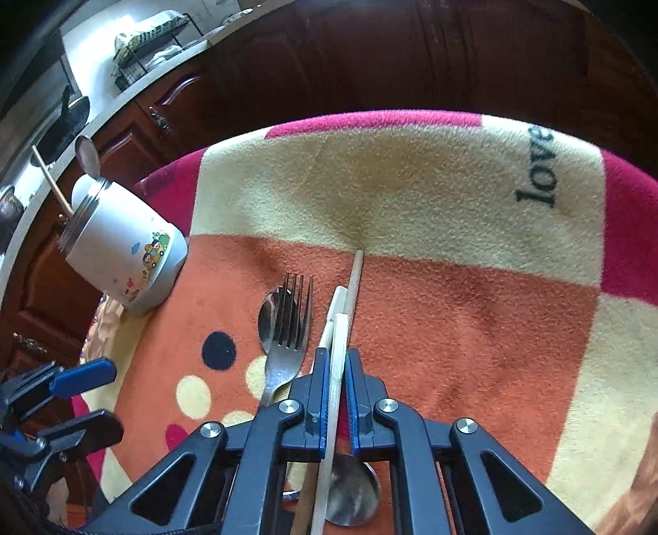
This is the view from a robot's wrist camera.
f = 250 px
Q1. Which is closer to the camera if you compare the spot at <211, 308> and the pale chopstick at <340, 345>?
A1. That's the pale chopstick at <340, 345>.

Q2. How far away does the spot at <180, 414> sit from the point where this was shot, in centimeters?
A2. Roughly 15.1 centimetres.

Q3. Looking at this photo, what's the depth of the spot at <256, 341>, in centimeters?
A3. Estimated at 15.6 centimetres.

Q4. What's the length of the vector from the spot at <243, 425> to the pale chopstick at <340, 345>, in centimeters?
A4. That's roughly 6.1 centimetres.

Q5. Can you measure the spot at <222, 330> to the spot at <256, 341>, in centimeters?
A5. Roughly 3.4 centimetres in a straight line.

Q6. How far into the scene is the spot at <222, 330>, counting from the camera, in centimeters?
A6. About 17.0 centimetres from the camera.

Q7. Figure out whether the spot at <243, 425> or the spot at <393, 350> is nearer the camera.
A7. It's the spot at <243, 425>.

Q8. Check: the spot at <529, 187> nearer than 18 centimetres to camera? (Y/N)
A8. Y

